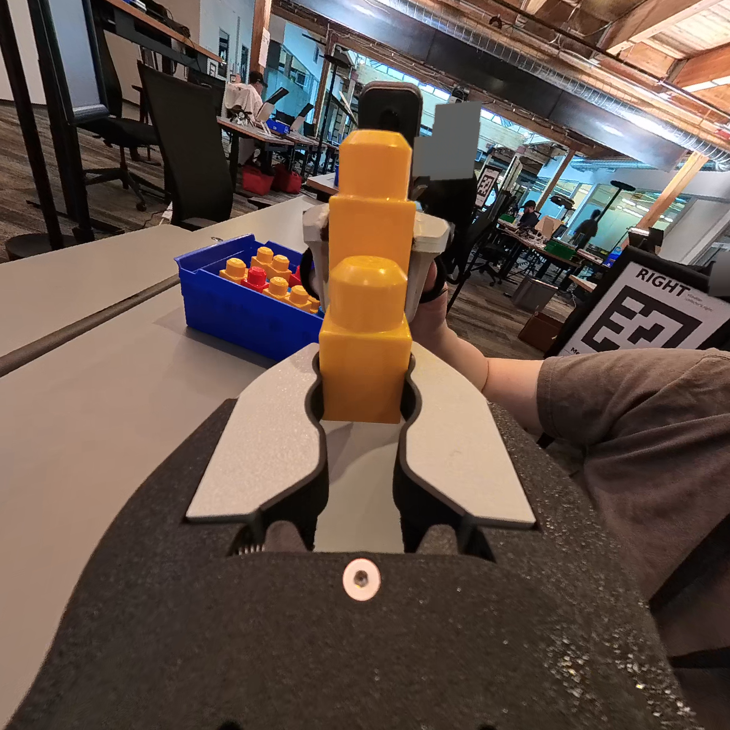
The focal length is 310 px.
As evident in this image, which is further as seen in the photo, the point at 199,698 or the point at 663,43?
the point at 663,43

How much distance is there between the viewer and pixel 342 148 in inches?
4.15

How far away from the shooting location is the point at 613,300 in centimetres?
69.8

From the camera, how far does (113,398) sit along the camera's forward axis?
1.060 ft

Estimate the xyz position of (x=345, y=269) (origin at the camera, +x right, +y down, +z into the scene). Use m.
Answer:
(-0.006, -0.031, 0.099)

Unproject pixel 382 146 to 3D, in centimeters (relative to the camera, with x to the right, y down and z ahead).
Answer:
(0.6, -7.2, 10.1)

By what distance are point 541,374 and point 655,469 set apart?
0.145 meters

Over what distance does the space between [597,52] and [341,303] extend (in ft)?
21.831

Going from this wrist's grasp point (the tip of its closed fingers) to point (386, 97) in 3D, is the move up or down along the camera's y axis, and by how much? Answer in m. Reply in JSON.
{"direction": "up", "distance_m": 0.173}

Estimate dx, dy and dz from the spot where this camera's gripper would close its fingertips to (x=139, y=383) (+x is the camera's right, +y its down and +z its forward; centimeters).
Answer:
(-25.6, 2.9, 20.4)

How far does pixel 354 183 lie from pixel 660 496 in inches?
16.01

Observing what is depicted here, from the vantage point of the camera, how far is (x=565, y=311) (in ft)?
15.421

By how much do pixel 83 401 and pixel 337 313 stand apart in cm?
34.6

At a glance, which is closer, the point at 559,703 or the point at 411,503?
the point at 559,703

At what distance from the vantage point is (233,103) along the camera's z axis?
362.3cm

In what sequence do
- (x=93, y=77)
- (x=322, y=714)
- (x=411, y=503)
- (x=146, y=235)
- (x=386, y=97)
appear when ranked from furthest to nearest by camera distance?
(x=93, y=77)
(x=146, y=235)
(x=386, y=97)
(x=411, y=503)
(x=322, y=714)

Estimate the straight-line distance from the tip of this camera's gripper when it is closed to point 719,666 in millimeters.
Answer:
360

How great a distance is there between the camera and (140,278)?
0.515 metres

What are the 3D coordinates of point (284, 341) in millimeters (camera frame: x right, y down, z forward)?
(-114, -33, 435)

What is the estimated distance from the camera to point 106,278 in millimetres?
482

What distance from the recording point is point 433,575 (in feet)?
0.165

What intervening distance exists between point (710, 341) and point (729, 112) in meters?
6.437

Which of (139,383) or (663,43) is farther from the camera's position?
(663,43)

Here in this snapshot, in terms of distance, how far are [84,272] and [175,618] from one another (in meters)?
0.618

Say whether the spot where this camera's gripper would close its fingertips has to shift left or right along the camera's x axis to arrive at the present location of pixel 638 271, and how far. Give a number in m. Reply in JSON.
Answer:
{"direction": "right", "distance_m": 0.584}

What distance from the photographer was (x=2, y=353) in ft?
1.052

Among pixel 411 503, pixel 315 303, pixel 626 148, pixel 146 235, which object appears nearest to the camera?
pixel 411 503
